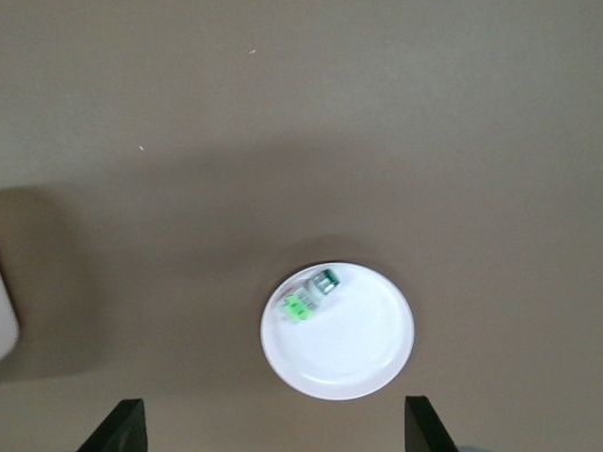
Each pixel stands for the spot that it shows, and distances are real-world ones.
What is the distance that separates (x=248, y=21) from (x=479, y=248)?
1.192 ft

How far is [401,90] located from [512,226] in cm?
20.2

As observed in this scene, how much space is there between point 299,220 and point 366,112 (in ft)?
0.471

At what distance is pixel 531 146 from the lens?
48.6 cm

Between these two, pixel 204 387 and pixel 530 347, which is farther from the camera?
pixel 204 387

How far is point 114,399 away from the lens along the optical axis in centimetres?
59.7

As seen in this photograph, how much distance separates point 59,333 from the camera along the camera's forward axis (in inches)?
22.79

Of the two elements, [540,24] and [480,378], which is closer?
[540,24]

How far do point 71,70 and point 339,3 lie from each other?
0.306m

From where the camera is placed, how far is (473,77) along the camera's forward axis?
1.555 ft

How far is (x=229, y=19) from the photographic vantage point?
47.7 cm

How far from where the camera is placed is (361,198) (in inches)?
20.14

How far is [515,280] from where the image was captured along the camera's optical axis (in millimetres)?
521

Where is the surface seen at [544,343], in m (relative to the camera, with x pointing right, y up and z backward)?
(0.303, -0.146, -0.537)

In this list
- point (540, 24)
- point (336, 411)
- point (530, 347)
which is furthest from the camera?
point (336, 411)

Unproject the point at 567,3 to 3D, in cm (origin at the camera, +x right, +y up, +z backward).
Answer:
(27.0, 22.5, -45.2)

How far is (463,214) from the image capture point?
0.508m

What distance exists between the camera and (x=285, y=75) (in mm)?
487

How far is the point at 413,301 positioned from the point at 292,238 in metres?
0.167

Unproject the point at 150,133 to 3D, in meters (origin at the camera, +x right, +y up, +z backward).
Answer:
(-0.173, 0.106, -0.511)

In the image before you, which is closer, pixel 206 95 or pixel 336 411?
pixel 206 95

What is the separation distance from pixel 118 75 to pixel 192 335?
0.324m

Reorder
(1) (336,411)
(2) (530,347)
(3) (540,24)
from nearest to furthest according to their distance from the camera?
(3) (540,24)
(2) (530,347)
(1) (336,411)
